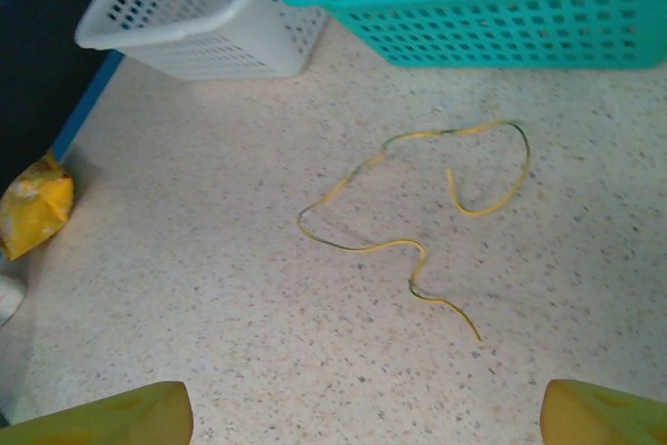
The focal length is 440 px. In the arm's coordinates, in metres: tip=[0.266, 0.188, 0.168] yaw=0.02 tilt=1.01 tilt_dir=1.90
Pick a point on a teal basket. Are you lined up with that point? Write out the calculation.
Teal basket: at (422, 17)
Going straight down, the gripper lands at: (506, 439)
Error right in the image ≈ 0.002 m
Error up in the image ≈ 0.227 m
Image right, in the arm's axes = (cos(yaw), sin(yaw)) = (cos(0.02), sin(0.02)) = (1.000, 0.020)
Image up, in the arm's axes = (-sin(yaw), cos(yaw)) = (-0.020, 1.000)
Move = error right × image right + error up × image up = 0.002 × (1.000, 0.020) + 0.227 × (-0.020, 1.000) = (-0.003, 0.227) m
New position = tip + move = (0.266, 0.188) + (-0.003, 0.227) = (0.263, 0.415) m
Distance to move = √((-0.003)² + 0.227²) = 0.227 m
Lined up (within 0.02 m)? 0.227 ≥ 0.02, so no
